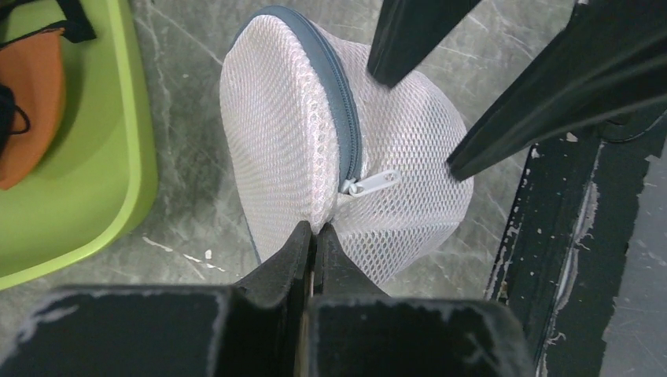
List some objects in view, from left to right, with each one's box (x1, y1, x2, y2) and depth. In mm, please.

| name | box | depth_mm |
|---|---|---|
| green plastic tray | [0, 0, 157, 289] | 317 |
| orange object | [0, 29, 65, 190] | 289 |

